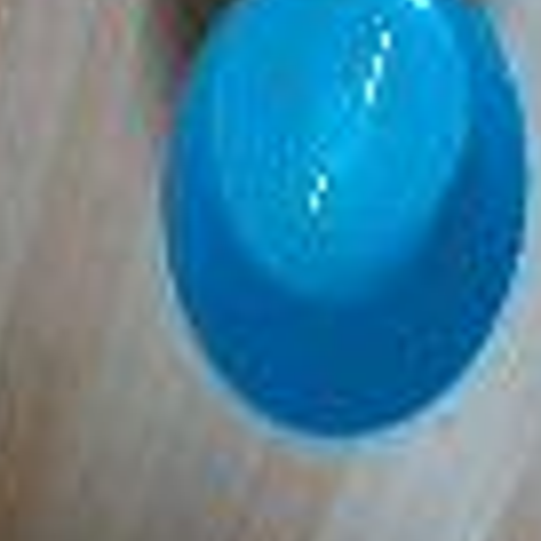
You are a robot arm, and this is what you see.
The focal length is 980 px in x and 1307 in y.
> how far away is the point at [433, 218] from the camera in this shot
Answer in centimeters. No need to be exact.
about 35 cm
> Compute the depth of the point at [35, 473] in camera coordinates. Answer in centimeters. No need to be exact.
about 40 cm
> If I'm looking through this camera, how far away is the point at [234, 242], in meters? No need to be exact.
about 0.35 m
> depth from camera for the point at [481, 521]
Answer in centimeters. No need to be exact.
about 40 cm
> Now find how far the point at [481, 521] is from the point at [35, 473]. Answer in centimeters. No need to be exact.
about 18 cm
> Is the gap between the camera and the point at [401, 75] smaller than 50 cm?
yes
